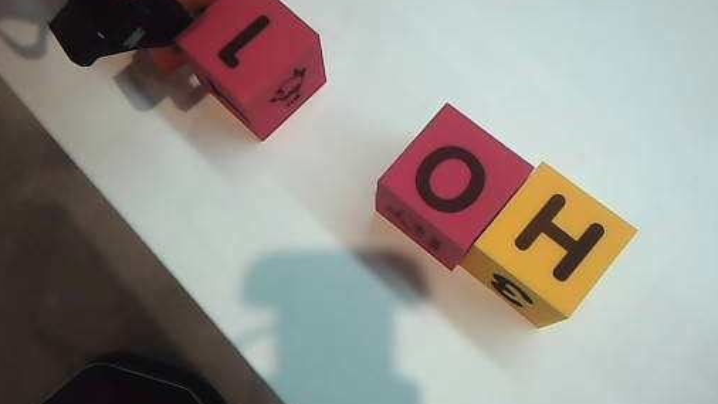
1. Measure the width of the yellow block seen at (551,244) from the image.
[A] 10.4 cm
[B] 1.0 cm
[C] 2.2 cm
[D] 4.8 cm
D
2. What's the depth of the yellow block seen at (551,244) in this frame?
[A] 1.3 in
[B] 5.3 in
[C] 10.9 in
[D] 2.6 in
C
